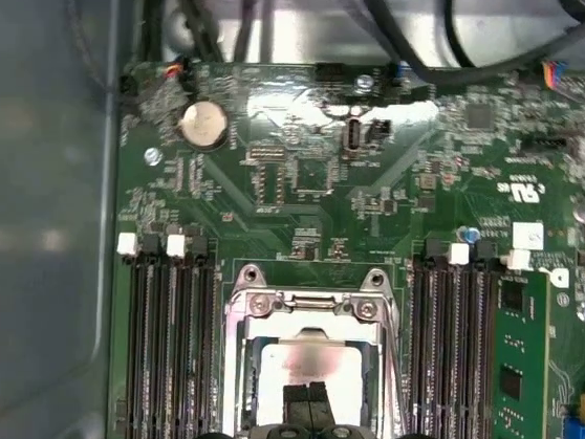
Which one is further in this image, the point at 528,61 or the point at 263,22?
the point at 263,22

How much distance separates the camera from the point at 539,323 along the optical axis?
0.502 ft

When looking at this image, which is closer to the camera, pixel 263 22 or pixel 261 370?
pixel 261 370

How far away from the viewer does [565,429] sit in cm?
17.9

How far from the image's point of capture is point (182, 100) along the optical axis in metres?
0.190

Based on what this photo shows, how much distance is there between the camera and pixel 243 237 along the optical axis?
7.33 inches

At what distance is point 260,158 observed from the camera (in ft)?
0.618

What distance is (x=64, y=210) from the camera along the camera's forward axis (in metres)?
0.151

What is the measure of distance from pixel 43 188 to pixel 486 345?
0.183 metres

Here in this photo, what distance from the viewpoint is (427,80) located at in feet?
0.580

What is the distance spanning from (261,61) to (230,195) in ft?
0.234

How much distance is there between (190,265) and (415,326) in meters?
0.102

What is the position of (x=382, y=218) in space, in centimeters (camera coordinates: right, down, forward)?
(4.0, 0.0, 18.6)

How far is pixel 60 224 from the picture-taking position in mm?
149

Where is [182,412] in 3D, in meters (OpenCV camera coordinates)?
(-0.049, 0.086, 0.180)

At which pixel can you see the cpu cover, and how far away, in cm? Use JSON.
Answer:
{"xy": [305, 305], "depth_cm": 17.9}

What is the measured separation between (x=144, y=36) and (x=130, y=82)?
4.1 centimetres
